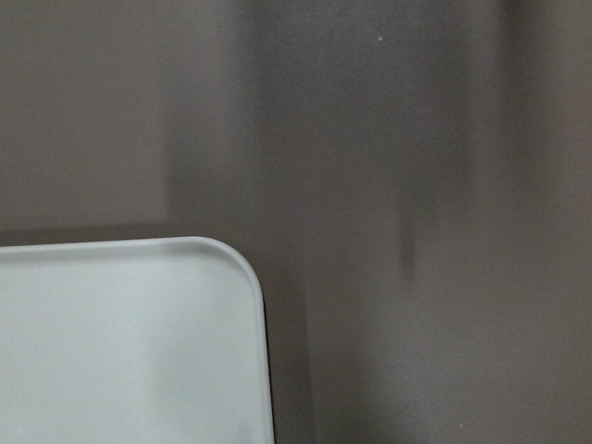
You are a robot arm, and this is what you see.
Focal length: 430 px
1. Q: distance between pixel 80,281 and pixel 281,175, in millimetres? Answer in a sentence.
My estimate is 128 mm.
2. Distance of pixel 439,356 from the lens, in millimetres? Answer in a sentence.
Pixel 439,356 sits about 222 mm away.
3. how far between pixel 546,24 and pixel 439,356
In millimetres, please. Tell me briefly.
approx 171 mm
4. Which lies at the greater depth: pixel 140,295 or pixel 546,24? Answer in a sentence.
My answer is pixel 140,295.
